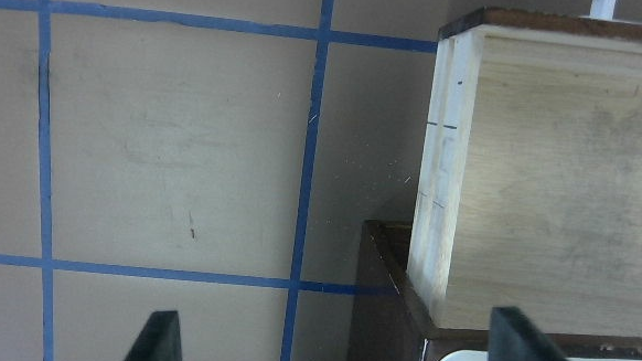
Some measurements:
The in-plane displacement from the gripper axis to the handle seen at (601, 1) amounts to 16.6 cm right and 11.7 cm up.
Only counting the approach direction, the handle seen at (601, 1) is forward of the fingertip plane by 17.8 cm.
